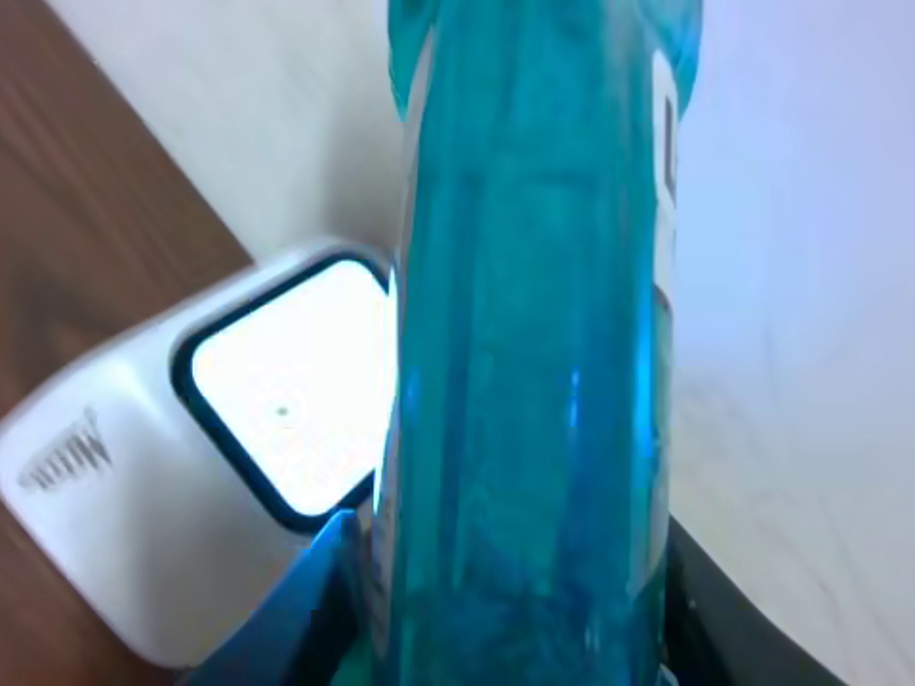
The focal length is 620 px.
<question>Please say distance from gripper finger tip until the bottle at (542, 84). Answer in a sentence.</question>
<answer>The bottle at (542, 84) is located 6.9 centimeters from the end effector's fingertips.</answer>
